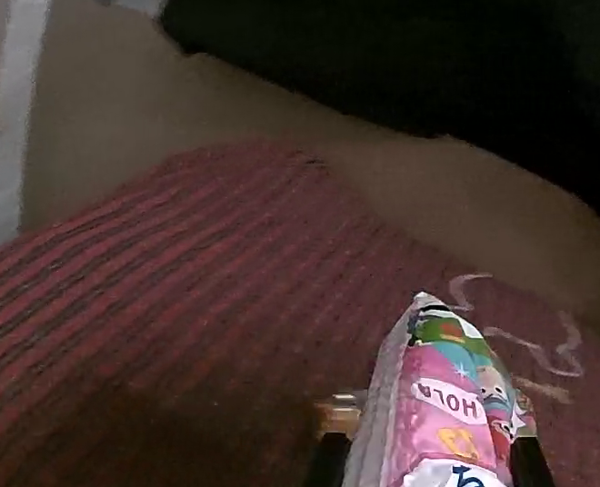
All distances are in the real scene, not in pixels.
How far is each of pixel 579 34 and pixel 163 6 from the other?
13.45 inches

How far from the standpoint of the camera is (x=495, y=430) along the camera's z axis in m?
0.10

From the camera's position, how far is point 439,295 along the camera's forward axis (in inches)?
15.96

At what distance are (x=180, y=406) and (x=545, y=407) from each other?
8.62 inches

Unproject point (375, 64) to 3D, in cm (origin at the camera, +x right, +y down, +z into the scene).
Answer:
(5.6, -14.4, 43.1)

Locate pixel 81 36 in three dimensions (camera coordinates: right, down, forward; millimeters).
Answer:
(-267, -243, 595)

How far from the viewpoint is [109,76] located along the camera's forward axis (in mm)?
590

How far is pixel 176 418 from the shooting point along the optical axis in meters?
0.24

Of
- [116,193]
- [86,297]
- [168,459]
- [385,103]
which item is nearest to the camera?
[168,459]

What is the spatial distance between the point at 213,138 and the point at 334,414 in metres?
0.37

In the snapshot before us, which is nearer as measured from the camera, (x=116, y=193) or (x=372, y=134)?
(x=116, y=193)

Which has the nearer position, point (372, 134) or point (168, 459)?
point (168, 459)

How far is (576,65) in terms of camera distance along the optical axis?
0.36 metres

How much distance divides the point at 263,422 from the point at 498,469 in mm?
173

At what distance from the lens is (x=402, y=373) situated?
0.376 feet

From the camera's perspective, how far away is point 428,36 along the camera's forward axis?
40.9 centimetres

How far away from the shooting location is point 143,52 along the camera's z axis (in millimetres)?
562

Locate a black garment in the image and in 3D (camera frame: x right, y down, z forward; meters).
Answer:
(472, 8), at (0.122, -0.183, 0.387)
